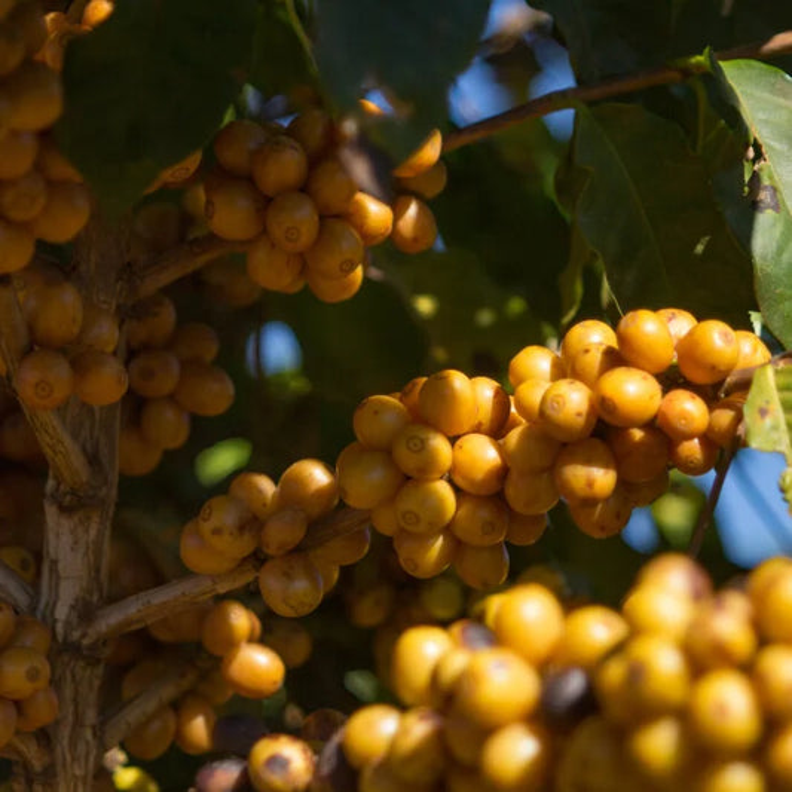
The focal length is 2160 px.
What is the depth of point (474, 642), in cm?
40.5
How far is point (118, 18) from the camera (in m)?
0.495
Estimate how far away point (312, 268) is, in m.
0.520
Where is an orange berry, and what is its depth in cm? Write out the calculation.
Position in the image: (627, 397)
Endpoints: (595, 394), (661, 397)
Size in pixels = √((661 − 595)² + (397 − 394)²) = 66 px
True size ≈ 1.4 cm
Depth = focal length × true size ÷ size in pixels = 2160 × 1.4 ÷ 66 = 45.8 cm
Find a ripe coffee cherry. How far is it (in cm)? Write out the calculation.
Position in the image: (724, 712)
Endpoints: (712, 670), (737, 752)
Size in pixels = √((737 − 712)² + (752 − 670)²) = 86 px
True size ≈ 1.4 cm
Depth = focal length × true size ÷ size in pixels = 2160 × 1.4 ÷ 86 = 35.2 cm
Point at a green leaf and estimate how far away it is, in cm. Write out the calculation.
Position in the image: (656, 216)
Endpoints: (586, 107), (739, 324)
Size in pixels = √((739 − 586)² + (324 − 107)²) = 266 px
True size ≈ 6.8 cm
Depth = focal length × true size ÷ size in pixels = 2160 × 6.8 ÷ 266 = 55.2 cm
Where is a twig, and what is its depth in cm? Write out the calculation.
Position in the image: (204, 583)
Endpoints: (79, 636), (367, 514)
Size in pixels = √((367 − 79)² + (636 − 514)²) = 313 px
True size ≈ 7.5 cm
Depth = focal length × true size ÷ size in pixels = 2160 × 7.5 ÷ 313 = 51.8 cm
